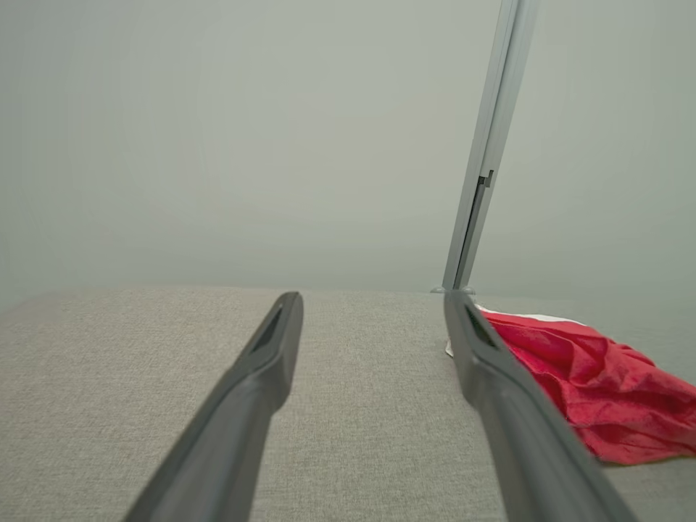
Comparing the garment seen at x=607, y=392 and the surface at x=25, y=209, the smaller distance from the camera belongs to the garment seen at x=607, y=392.
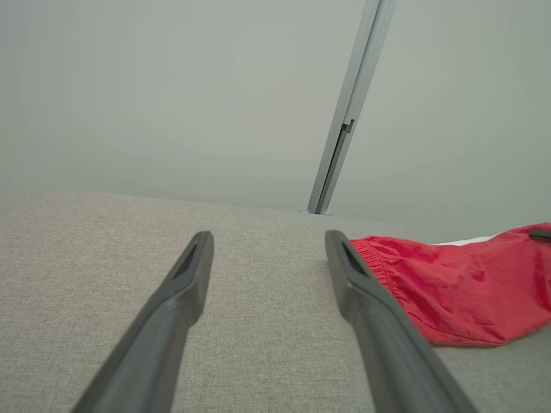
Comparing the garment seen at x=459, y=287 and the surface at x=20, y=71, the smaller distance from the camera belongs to the garment seen at x=459, y=287.
